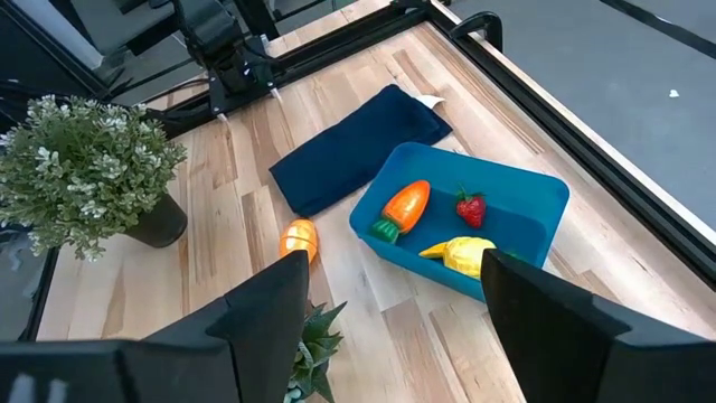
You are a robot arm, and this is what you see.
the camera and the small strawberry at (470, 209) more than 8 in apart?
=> yes
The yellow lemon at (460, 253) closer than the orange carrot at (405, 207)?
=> yes
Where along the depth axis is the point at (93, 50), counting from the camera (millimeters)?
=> about 2747 mm
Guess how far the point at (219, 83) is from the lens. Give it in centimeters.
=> about 69.3 cm
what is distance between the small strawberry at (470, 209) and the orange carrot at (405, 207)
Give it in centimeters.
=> about 6.9 cm
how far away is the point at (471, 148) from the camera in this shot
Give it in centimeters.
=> about 47.2 cm
